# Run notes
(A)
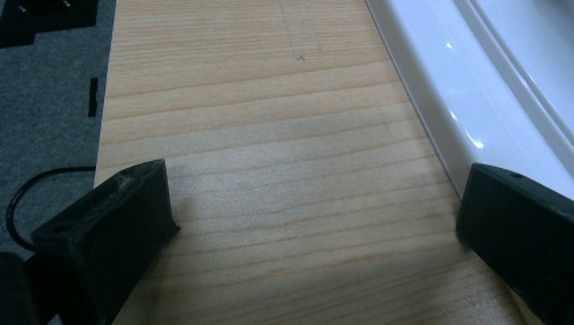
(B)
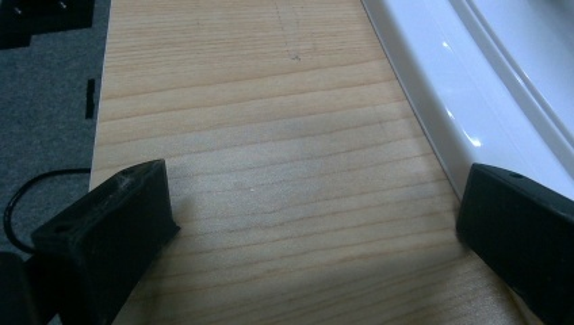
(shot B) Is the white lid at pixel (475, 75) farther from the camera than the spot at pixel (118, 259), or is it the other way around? Probably the white lid at pixel (475, 75).
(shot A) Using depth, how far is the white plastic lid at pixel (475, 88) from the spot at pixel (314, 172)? Best guess: 72 mm.
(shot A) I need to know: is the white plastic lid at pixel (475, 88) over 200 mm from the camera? nope
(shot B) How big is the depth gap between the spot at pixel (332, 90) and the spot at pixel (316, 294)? Looks like 32 mm.
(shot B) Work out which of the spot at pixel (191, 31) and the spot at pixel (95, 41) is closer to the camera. Should be the spot at pixel (191, 31).
